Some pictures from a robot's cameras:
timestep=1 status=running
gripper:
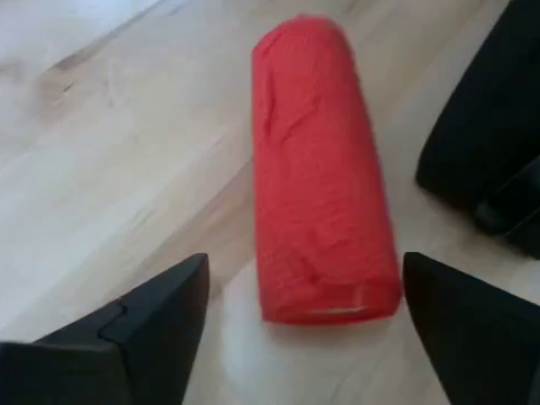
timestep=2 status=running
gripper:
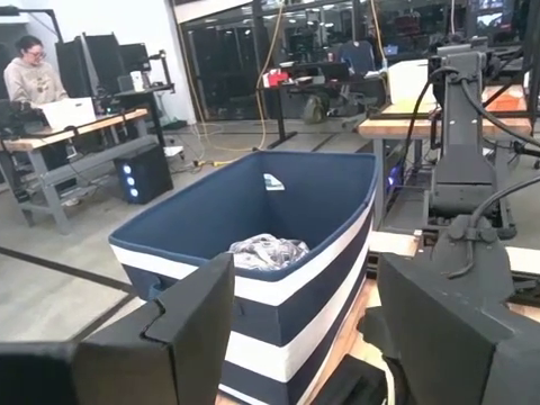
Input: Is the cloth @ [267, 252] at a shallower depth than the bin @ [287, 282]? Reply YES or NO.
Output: NO
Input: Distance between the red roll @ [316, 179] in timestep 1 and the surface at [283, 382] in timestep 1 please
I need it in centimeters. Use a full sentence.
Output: The distance separating the red roll @ [316, 179] in timestep 1 and the surface at [283, 382] in timestep 1 is roughly 6.1 centimetres.
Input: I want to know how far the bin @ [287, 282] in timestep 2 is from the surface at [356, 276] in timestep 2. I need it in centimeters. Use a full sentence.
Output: The distance separating the bin @ [287, 282] in timestep 2 and the surface at [356, 276] in timestep 2 is roughly 25.9 centimetres.
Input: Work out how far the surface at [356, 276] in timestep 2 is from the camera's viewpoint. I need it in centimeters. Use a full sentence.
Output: The surface at [356, 276] in timestep 2 has a depth from the camera of 59.5 centimetres.
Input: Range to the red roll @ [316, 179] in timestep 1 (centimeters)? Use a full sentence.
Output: Relative to the camera, the red roll @ [316, 179] in timestep 1 sits at a depth of 10.4 centimetres.
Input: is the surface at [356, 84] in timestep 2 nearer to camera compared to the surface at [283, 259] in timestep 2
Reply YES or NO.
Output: NO
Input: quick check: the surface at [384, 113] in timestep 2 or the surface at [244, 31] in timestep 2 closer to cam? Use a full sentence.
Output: The nearer to the camera, of the surface at [384, 113] in timestep 2 and the surface at [244, 31] in timestep 2, is the surface at [384, 113] in timestep 2.
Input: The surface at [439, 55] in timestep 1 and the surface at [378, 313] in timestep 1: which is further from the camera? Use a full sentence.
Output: Ranking the surface at [439, 55] in timestep 1 and the surface at [378, 313] in timestep 1 by depth, the farther comes out as the surface at [439, 55] in timestep 1.
